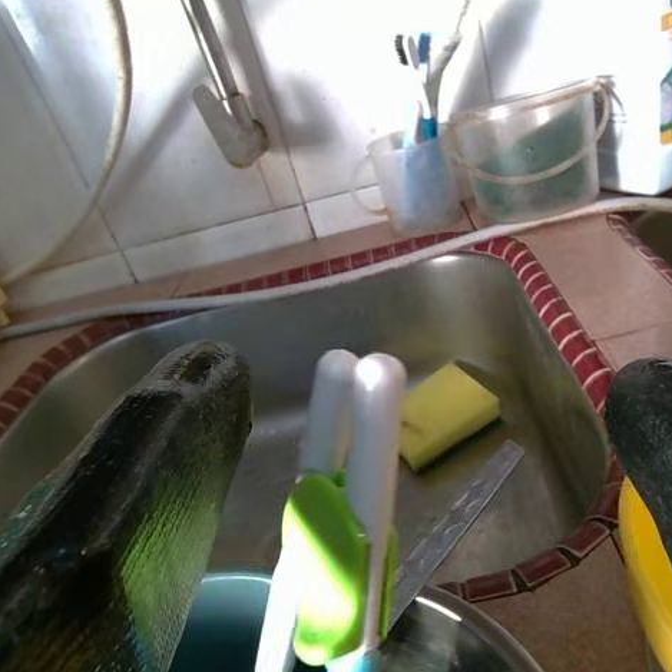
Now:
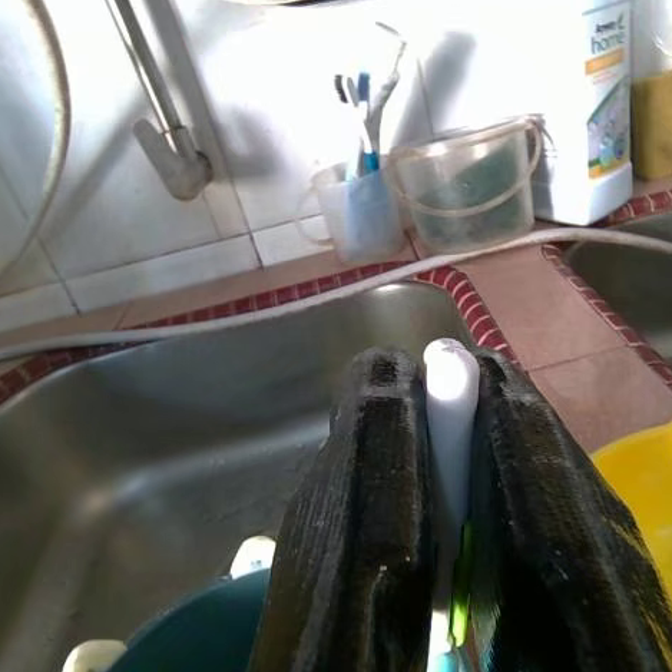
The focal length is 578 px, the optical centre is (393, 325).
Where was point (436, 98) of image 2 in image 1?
[497, 62]
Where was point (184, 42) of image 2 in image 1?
[242, 9]
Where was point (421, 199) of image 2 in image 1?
[481, 166]
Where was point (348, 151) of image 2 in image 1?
[406, 117]
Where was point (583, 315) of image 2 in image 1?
[654, 285]
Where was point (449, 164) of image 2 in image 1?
[511, 128]
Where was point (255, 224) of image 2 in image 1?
[310, 194]
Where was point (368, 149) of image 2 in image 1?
[427, 114]
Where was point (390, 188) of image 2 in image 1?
[448, 156]
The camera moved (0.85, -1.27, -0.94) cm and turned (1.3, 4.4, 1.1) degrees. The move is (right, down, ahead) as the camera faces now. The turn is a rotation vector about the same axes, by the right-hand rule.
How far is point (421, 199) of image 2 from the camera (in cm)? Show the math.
Same point in image 1: (481, 166)
Lens distortion: small
Corrected for the turn = (481, 166) rotated by (-1.3, -4.4, -1.1) degrees = (433, 180)
Parallax in y = 180 - 199 = -19 px
Pixels from centre = 180 - 325 = -145 px
Depth = (focal length * move down - pixels from centre * move ahead) / parallax = (578 * (-1.27) - (-145) * (-0.94)) / (-19) = (-734.06 - 136.3) / (-19) = -870.36 / (-19) = 45.8 cm
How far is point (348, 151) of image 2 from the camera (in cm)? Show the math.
Same point in image 1: (406, 117)
Lens distortion: small
Corrected for the turn = (406, 117) rotated by (-1.3, -4.4, -1.1) degrees = (358, 132)
Parallax in y = 132 - 151 = -19 px
Pixels from centre = 132 - 325 = -193 px
Depth = (focal length * move down - pixels from centre * move ahead) / parallax = (578 * (-1.27) - (-193) * (-0.94)) / (-19) = (-734.06 - 181.42) / (-19) = -915.48 / (-19) = 48.2 cm
